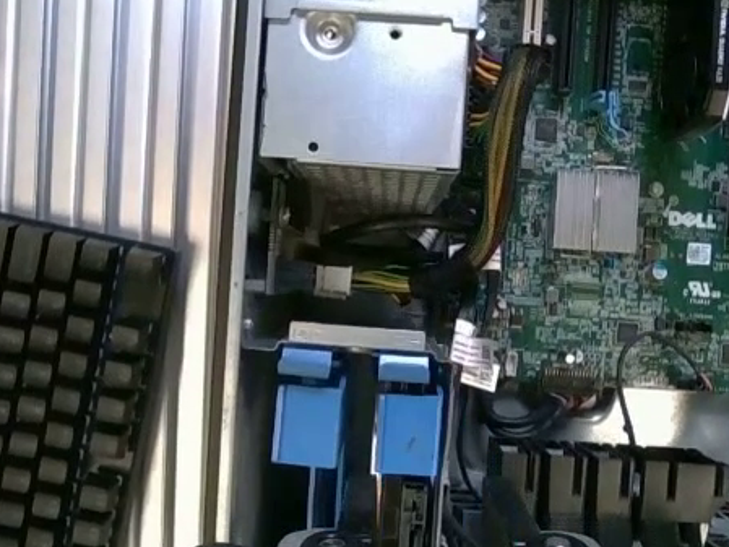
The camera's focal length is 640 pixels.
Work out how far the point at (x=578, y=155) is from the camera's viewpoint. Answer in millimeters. 344
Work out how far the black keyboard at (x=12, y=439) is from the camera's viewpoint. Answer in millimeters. 338
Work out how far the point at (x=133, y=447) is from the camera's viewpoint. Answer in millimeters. 351
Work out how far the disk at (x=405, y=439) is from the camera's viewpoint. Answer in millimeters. 207
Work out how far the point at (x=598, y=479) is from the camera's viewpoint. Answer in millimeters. 266
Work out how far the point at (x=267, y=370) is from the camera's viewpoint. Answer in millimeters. 220
